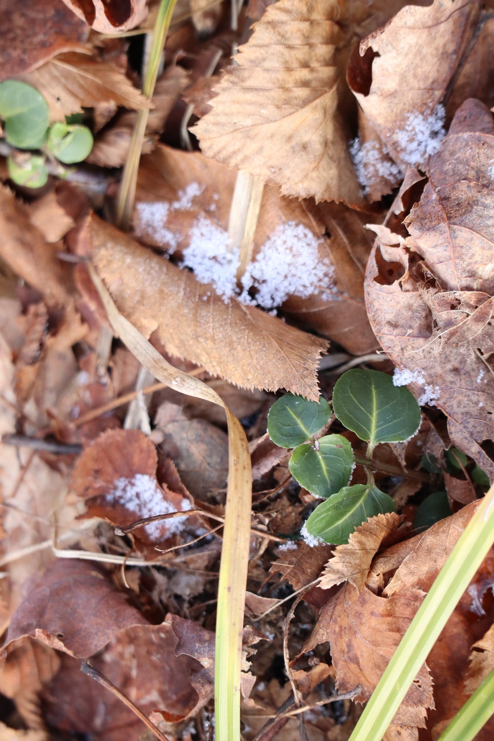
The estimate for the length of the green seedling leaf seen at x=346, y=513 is 1.7cm.
